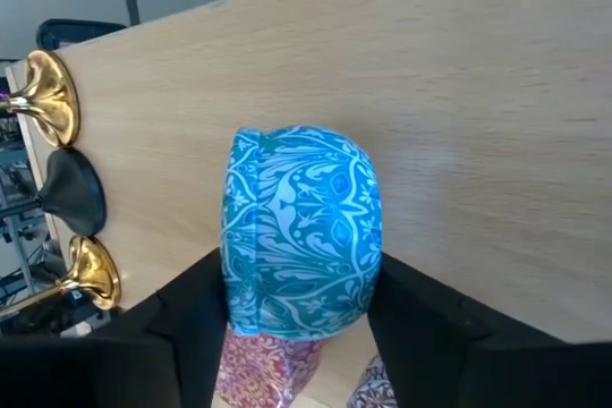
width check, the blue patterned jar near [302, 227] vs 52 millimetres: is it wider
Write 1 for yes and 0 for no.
0
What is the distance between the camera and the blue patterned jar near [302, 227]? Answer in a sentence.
The depth of the blue patterned jar near [302, 227] is 8 centimetres.
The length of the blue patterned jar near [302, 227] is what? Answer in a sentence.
The real-world length of the blue patterned jar near [302, 227] comes to approximately 6 centimetres.
